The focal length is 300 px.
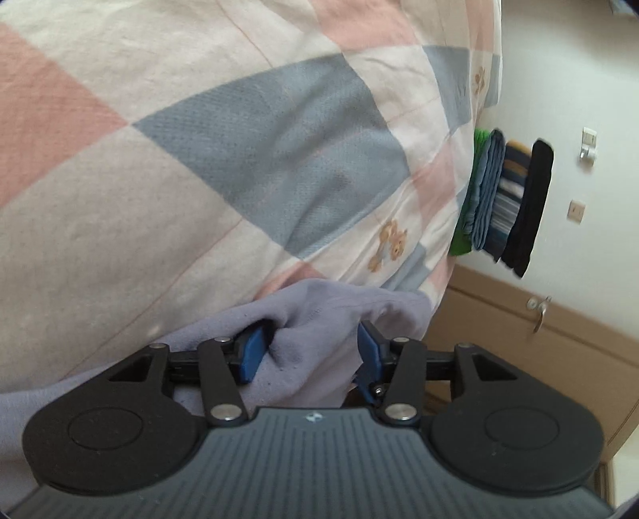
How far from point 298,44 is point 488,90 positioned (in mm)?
528

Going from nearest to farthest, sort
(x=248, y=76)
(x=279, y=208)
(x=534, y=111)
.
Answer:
(x=248, y=76)
(x=279, y=208)
(x=534, y=111)

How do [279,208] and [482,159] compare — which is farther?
[482,159]

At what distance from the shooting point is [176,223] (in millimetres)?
100

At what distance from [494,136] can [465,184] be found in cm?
13.5

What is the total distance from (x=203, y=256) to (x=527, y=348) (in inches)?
63.65

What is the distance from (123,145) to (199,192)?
0.04 metres

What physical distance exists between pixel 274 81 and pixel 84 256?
0.11m

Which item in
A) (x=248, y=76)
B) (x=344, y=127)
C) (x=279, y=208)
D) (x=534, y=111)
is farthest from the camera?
(x=534, y=111)

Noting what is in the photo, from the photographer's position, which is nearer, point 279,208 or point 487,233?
point 279,208

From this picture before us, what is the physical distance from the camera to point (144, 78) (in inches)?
2.87

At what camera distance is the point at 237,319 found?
120mm

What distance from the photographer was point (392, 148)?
229 mm

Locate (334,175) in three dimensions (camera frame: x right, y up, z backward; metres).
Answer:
(0.013, 0.050, -0.187)

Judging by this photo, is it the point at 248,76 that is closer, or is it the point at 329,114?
the point at 248,76

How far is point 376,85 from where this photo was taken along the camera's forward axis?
0.19 meters

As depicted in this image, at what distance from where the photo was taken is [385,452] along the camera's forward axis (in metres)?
0.05

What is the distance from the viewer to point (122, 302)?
3.45 inches

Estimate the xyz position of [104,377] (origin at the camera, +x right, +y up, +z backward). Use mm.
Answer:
(-60, -36, -65)

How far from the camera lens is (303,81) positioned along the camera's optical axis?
141 mm

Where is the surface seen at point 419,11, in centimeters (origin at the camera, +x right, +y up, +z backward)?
(10.6, 24.2, -20.9)

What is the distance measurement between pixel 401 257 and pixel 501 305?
1.30 meters

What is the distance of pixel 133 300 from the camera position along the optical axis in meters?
0.09
